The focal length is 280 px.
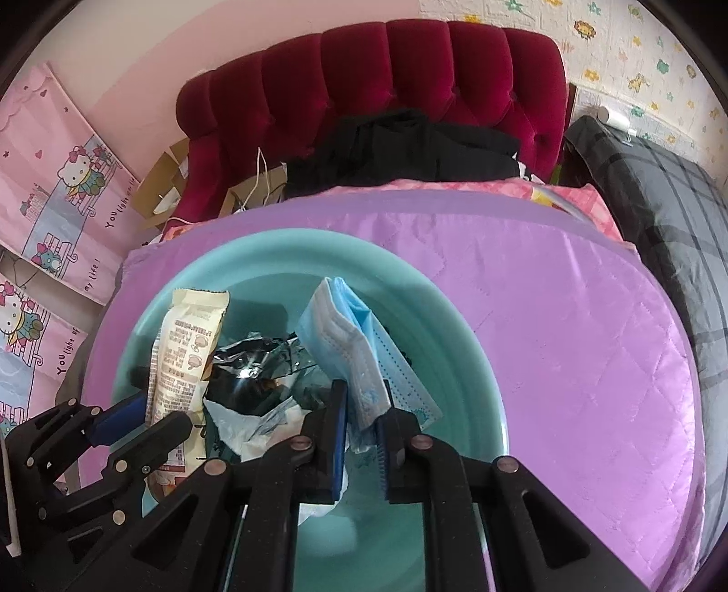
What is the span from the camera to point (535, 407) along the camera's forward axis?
178 mm

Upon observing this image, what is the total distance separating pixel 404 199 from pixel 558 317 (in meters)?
0.197

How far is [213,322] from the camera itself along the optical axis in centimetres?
13.3

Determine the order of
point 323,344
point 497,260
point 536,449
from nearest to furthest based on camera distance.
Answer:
point 323,344 < point 536,449 < point 497,260

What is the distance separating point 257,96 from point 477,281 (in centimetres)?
82.9

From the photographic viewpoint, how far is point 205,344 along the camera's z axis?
130 mm

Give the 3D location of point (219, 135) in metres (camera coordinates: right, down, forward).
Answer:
(-0.453, -0.588, 0.692)

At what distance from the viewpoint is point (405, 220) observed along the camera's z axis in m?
0.268

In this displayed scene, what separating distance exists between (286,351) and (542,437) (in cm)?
20.4

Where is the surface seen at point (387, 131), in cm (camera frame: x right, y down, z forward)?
(6.6, -42.0, 53.5)

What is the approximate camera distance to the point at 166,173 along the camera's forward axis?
34.60 inches

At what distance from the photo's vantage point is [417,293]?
139 millimetres

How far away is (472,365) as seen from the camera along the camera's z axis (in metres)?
0.119

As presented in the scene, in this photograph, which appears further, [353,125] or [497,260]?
[353,125]

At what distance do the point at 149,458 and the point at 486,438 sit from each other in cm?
16.0

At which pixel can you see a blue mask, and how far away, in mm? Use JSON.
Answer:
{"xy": [360, 346], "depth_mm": 118}

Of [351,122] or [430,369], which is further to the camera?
[351,122]

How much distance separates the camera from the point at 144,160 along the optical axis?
891 millimetres
